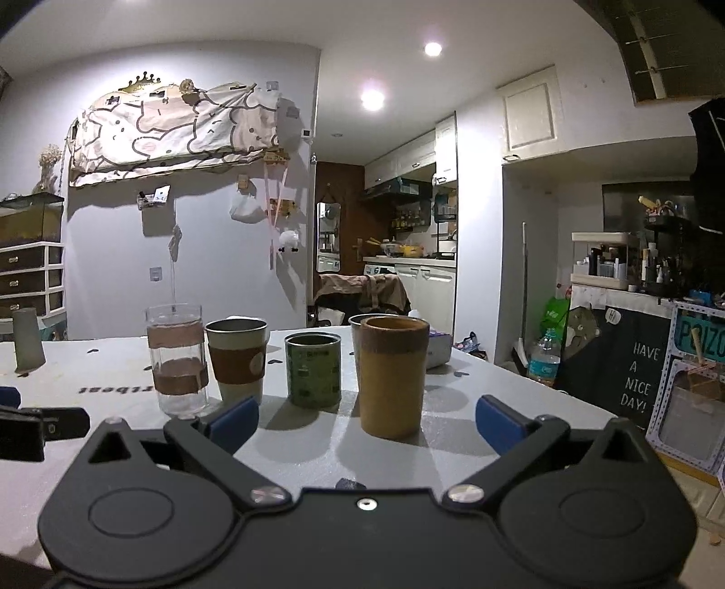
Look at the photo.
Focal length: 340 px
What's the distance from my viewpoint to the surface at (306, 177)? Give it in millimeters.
1318 millimeters from the camera.
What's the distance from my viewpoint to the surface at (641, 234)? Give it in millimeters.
1238 millimeters from the camera.
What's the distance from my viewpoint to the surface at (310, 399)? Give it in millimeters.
398 millimeters from the camera.
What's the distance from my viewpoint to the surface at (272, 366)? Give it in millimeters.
546 millimeters from the camera.
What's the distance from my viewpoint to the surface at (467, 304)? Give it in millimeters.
2017 millimeters from the camera.
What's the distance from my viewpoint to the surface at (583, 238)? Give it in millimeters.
1349 millimeters from the camera.
